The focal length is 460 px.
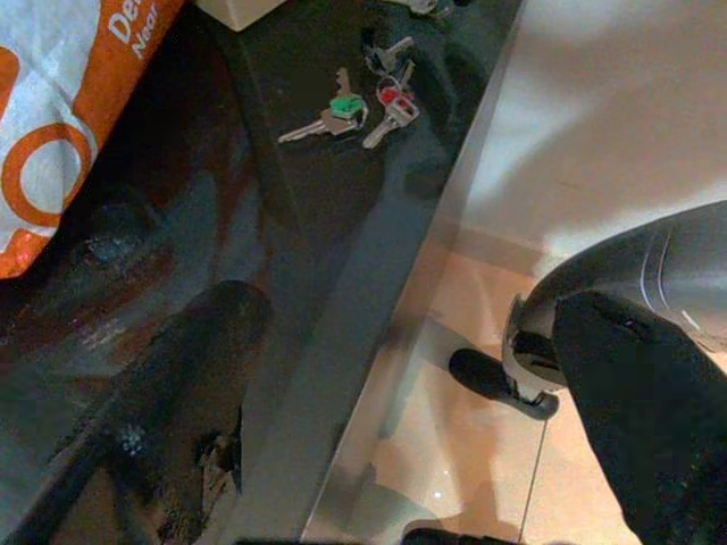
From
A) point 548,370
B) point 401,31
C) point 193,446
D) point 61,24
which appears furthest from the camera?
point 548,370

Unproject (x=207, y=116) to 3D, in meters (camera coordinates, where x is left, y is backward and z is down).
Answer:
(0.106, -0.303, -0.104)

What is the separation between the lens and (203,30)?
33.1cm

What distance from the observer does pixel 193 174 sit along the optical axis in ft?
0.94

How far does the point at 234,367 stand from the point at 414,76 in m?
0.28

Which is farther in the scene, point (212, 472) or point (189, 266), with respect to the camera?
point (189, 266)

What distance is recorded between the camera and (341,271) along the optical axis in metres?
0.27

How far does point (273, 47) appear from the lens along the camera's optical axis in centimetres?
32.5

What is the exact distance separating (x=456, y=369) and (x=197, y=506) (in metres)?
0.75

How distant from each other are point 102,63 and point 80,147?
50 millimetres

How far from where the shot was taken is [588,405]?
88 millimetres

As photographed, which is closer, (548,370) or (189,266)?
(189,266)

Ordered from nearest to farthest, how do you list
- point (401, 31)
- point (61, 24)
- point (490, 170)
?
point (61, 24)
point (401, 31)
point (490, 170)

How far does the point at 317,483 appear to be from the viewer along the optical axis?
0.23 m

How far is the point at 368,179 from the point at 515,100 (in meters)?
0.37

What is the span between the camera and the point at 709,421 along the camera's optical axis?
6.2cm

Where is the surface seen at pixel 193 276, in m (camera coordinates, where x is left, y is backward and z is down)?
(0.100, -0.263, 0.002)

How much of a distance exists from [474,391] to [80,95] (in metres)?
0.68

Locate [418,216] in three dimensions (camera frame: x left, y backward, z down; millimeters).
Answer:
(-31, -279, -34)

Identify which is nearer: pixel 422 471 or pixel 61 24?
pixel 61 24

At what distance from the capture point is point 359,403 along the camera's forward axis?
9.71 inches

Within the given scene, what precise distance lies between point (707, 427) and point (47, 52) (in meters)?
0.29

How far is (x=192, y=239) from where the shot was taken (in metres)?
0.27
